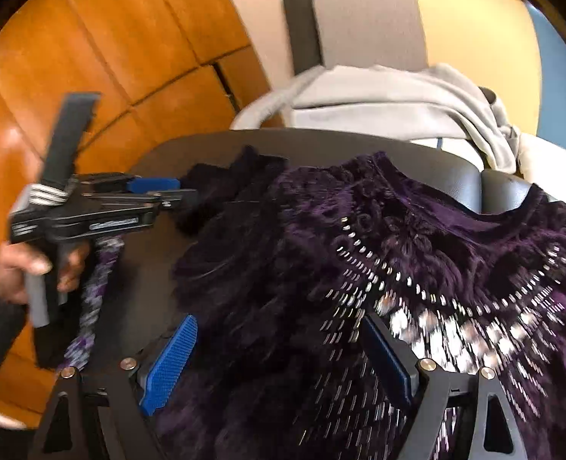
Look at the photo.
**Which lies at the greater depth: point [146, 264] or point [441, 128]? Tell me briefly.**
That's point [441, 128].

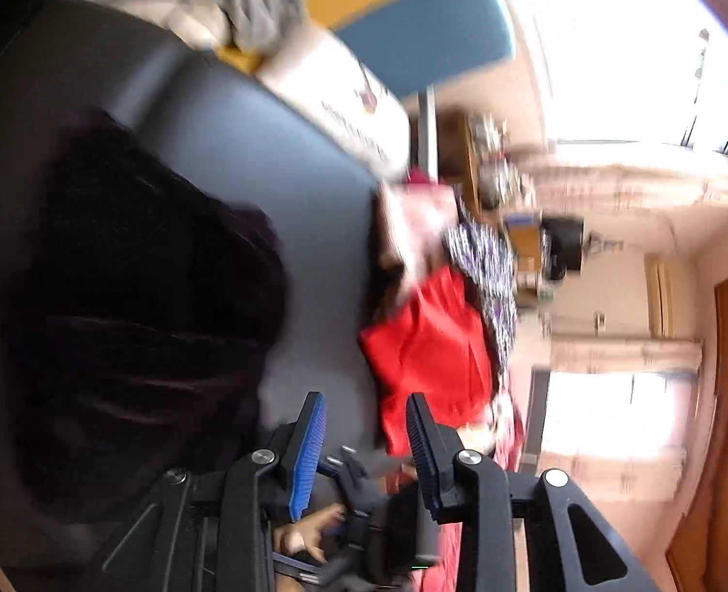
**Which lies at the greater depth: point [400, 127] or point [597, 154]? Tell me briefly.**
That's point [597, 154].

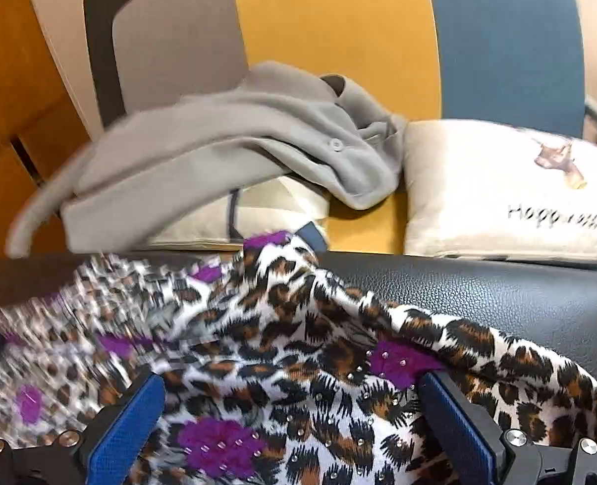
**Which lies at the greater depth: point [427, 362] or point [306, 303]? Tell me briefly.**
That's point [306, 303].

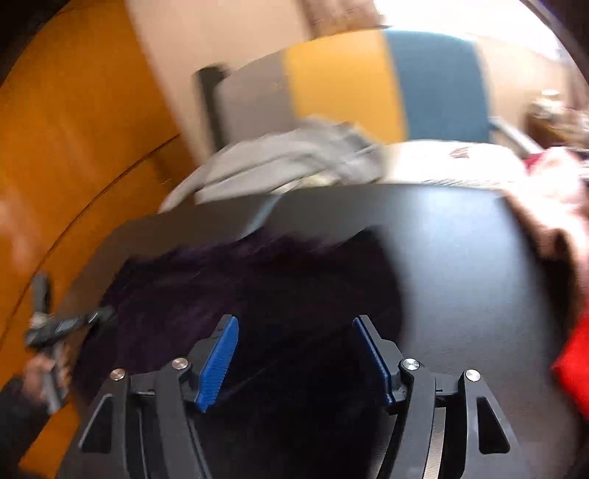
**Which lies at the greater depth: point [315, 142] or point [159, 144]? Tell me briefly.**
That's point [159, 144].

